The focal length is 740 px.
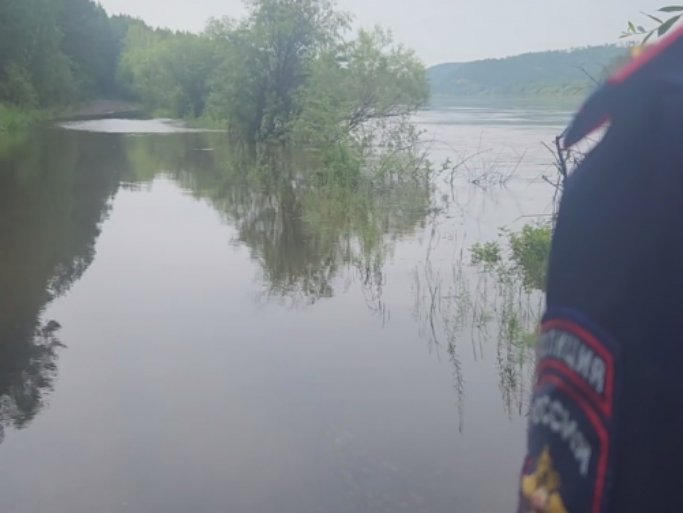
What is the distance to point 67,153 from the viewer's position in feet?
79.3

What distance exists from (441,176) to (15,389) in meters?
13.4

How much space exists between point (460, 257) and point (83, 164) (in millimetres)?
14688

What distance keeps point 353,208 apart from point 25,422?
8.04m

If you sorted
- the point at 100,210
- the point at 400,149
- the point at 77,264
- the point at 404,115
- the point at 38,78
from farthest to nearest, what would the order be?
the point at 38,78 → the point at 404,115 → the point at 400,149 → the point at 100,210 → the point at 77,264

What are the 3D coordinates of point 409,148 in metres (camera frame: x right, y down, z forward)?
(1.64, -2.60, 17.52)

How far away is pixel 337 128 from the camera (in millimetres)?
17459

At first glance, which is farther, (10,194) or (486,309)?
(10,194)

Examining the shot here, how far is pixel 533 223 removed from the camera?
11212 mm

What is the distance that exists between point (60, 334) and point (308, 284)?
2.79 metres

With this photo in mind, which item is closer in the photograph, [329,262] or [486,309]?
[486,309]

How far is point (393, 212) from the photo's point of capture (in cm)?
1244

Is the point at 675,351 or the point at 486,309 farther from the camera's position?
the point at 486,309

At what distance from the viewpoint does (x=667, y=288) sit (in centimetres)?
65

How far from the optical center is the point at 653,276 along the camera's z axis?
650 millimetres

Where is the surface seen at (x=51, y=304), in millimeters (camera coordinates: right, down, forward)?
(-2843, 473, 7434)

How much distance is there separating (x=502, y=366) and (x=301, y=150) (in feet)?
58.7

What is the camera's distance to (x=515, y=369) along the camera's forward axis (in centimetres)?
571

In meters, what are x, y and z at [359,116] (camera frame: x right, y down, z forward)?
(0.59, -4.57, 23.99)

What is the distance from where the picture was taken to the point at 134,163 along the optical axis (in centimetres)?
2159

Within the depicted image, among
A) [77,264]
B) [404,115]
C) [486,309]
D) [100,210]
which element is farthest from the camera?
[404,115]

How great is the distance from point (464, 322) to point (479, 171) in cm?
1133

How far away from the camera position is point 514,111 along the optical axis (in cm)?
4880
